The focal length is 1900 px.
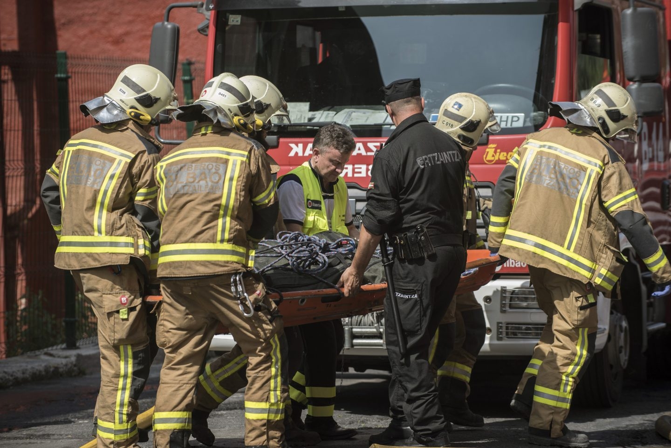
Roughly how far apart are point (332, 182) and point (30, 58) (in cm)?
785

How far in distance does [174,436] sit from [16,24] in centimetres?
1344

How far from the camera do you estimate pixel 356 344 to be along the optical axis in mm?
12633

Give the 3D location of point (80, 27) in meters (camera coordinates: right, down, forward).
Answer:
(-3.13, -2.41, 23.28)

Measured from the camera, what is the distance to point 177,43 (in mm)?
14125

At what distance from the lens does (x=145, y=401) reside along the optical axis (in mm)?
14406

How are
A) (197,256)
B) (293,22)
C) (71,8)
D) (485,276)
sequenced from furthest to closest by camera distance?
1. (71,8)
2. (293,22)
3. (485,276)
4. (197,256)

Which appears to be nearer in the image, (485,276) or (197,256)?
(197,256)

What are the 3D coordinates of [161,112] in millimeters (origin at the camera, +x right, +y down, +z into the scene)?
(-975, -628, 10656)

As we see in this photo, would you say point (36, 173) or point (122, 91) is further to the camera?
point (36, 173)

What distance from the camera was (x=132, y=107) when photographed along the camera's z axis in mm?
10039

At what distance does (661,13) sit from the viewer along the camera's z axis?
16.8 m

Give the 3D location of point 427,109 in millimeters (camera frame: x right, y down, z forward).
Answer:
(624, -778, 12922)

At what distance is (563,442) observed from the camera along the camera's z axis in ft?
34.1

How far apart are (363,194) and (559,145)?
104 inches

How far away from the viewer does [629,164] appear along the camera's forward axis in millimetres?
14227

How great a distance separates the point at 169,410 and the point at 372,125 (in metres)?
4.32

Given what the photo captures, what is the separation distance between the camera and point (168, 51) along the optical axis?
1400 cm

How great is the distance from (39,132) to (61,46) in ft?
18.8

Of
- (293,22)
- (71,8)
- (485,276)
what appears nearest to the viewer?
(485,276)

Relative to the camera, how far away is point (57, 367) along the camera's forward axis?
54.6ft

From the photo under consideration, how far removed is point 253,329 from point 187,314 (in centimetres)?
33

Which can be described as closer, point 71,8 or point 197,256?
point 197,256
